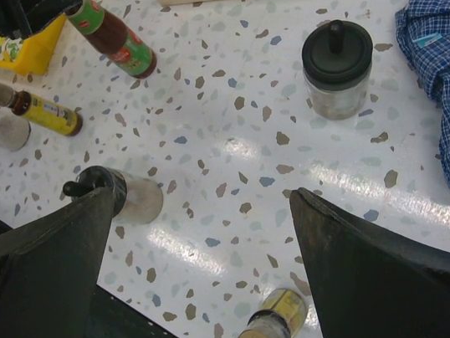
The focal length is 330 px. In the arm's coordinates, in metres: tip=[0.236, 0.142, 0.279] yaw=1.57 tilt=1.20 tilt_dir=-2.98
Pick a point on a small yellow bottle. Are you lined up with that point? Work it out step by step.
Small yellow bottle: at (281, 316)
Spot straight below the gripper: (291, 228)
Offset right in the image ≈ 0.001 m
Offset up in the image ≈ -0.079 m
Image right, in the arm's axes = (cos(yaw), sin(yaw)) = (cos(1.57), sin(1.57)) = (0.001, 1.000)
Image up, in the arm's axes = (-sin(yaw), cos(yaw)) = (-1.000, 0.001)
Move = offset right × image right + offset up × image up = 0.001 × (0.001, 1.000) + (-0.079) × (-1.000, 0.001) = (0.079, 0.001) m
New position = tip + move = (0.236, 0.142) + (0.079, 0.001) = (0.315, 0.143) m
Length of the move = √(0.079² + 0.001²) = 0.079 m
Lined up (within 0.02 m)? 0.079 ≥ 0.02, so no
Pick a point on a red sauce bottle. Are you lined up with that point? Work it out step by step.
Red sauce bottle: at (106, 32)
Spot straight below the gripper: (291, 228)
Offset right in the image ≈ -0.193 m
Offset up in the image ≈ 0.240 m
Image right, in the arm's axes = (cos(yaw), sin(yaw)) = (cos(1.57), sin(1.57)) = (0.001, 1.000)
Image up, in the arm's axes = (-sin(yaw), cos(yaw)) = (-1.000, 0.001)
Move = offset right × image right + offset up × image up = -0.193 × (0.001, 1.000) + 0.240 × (-1.000, 0.001) = (-0.240, -0.193) m
New position = tip + move = (0.236, 0.142) + (-0.240, -0.193) = (-0.004, -0.051) m
Length of the move = √((-0.240)² + (-0.193)²) = 0.308 m
Lined up (within 0.02 m)? 0.308 ≥ 0.02, so no
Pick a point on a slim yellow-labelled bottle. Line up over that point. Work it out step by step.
Slim yellow-labelled bottle: at (28, 105)
Spot straight below the gripper: (291, 228)
Offset right in the image ≈ -0.328 m
Offset up in the image ≈ 0.166 m
Image right, in the arm's axes = (cos(yaw), sin(yaw)) = (cos(1.57), sin(1.57)) = (0.001, 1.000)
Image up, in the arm's axes = (-sin(yaw), cos(yaw)) = (-1.000, 0.001)
Move = offset right × image right + offset up × image up = -0.328 × (0.001, 1.000) + 0.166 × (-1.000, 0.001) = (-0.166, -0.328) m
New position = tip + move = (0.236, 0.142) + (-0.166, -0.328) = (0.070, -0.186) m
Length of the move = √((-0.166)² + (-0.328)²) = 0.368 m
Lined up before the move (within 0.02 m)? 0.368 ≥ 0.02, so no
